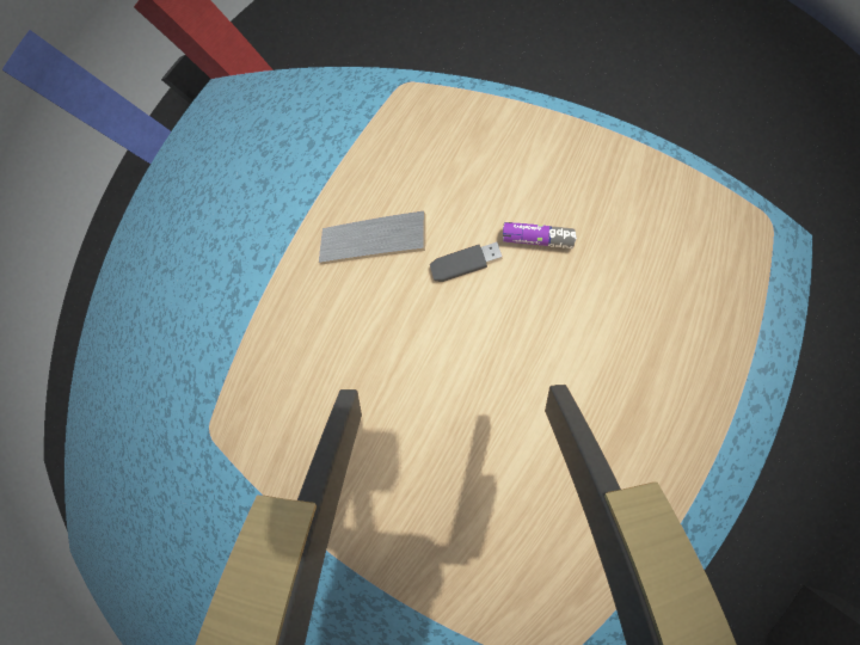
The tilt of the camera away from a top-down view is 19 deg.
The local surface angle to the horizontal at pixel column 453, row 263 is 0 deg.
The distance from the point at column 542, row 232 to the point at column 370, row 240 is 0.130 m.
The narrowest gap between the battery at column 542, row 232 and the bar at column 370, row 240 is 0.058 m.
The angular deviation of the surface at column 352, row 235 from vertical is 90 deg.
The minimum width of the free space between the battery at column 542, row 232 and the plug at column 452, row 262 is 0.004 m.
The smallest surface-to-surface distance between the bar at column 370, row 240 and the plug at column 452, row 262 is 0.013 m.
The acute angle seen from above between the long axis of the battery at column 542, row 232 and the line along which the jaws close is 11 deg.
